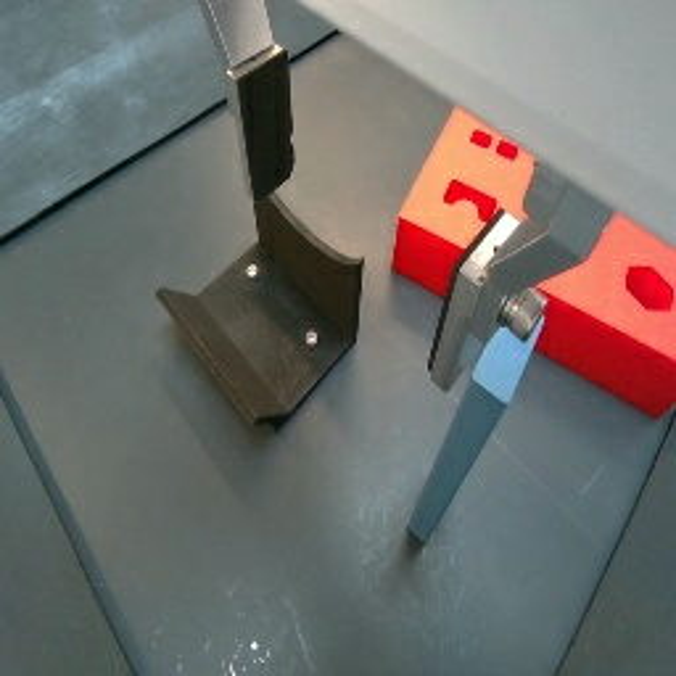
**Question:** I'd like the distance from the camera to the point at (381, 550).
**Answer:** Around 27.3 centimetres.

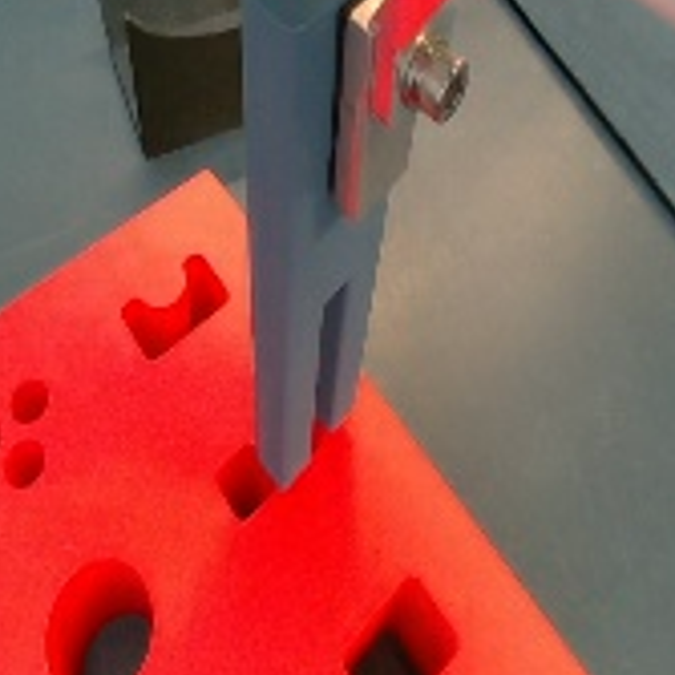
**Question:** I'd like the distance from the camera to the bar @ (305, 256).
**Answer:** Around 16.0 centimetres.

